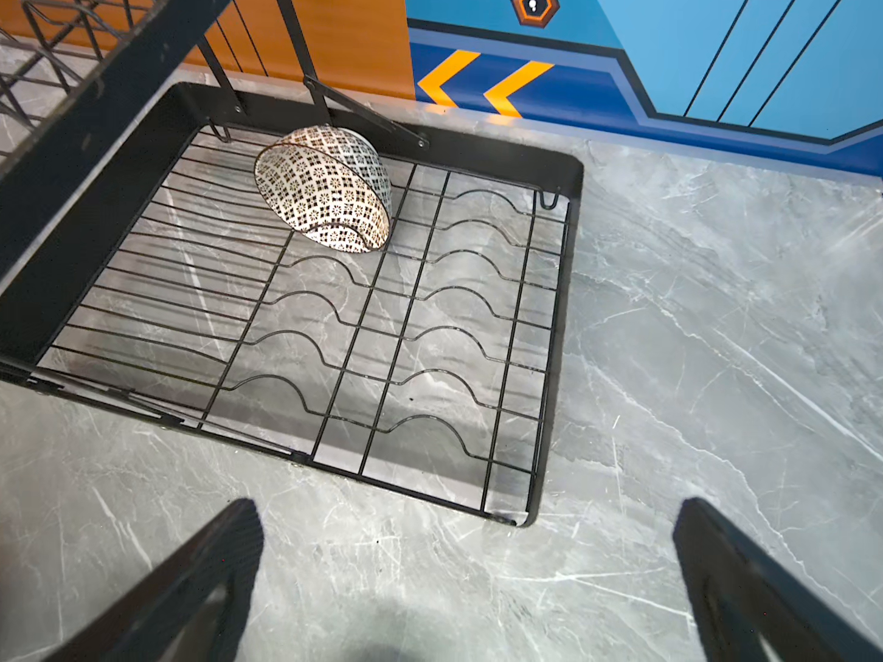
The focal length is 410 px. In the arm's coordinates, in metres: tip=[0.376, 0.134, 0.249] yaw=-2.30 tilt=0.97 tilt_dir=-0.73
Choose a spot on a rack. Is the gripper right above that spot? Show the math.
Rack: pixel (373, 366)
Spot straight below the gripper: (475, 528)
Offset right in the image ≈ -0.088 m
Offset up in the image ≈ 0.110 m
Image right, in the arm's axes = (cos(yaw), sin(yaw)) = (cos(-2.30), sin(-2.30)) = (-0.666, -0.746)
Image up, in the arm's axes = (-sin(yaw), cos(yaw)) = (0.746, -0.666)
Move = offset right × image right + offset up × image up = -0.088 × (-0.666, -0.746) + 0.110 × (0.746, -0.666) = (0.141, -0.008) m
New position = tip + move = (0.376, 0.134) + (0.141, -0.008) = (0.517, 0.126) m
Distance to move = √(0.141² + (-0.008)²) = 0.141 m
Lined up (within 0.02 m)? 0.141 ≥ 0.02, so no
